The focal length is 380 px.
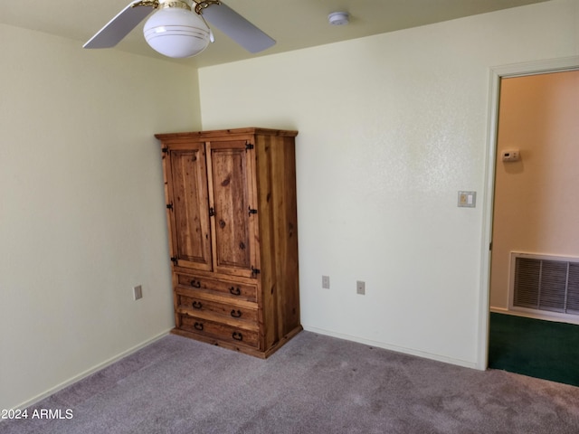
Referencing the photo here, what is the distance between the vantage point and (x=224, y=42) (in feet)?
8.96

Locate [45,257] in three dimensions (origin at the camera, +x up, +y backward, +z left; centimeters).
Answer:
(-26, -246, 156)

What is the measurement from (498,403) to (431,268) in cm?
90

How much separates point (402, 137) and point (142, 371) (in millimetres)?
2497

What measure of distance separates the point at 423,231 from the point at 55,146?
8.34ft

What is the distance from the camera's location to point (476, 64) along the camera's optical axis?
2418 millimetres

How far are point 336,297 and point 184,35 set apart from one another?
241 centimetres

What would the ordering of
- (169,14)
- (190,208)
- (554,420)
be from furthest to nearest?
(190,208) → (554,420) → (169,14)

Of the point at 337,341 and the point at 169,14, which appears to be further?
the point at 337,341

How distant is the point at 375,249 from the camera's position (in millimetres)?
2916

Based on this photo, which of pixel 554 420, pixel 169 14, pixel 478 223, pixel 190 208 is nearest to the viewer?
pixel 169 14

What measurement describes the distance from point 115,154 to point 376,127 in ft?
6.35

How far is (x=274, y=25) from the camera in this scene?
241 centimetres

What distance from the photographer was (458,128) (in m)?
2.52

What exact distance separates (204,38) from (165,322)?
8.86 ft

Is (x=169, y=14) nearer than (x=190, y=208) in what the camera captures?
Yes

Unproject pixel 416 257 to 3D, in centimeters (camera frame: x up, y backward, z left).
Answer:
(-29, -278, -92)

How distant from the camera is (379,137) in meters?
2.78

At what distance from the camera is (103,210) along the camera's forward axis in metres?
2.79

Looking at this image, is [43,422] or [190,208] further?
[190,208]

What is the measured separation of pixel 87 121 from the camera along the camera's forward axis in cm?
266

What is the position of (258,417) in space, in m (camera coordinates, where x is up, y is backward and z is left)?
(-1.16, -2.23, 0.18)

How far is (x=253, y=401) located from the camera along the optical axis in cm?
237
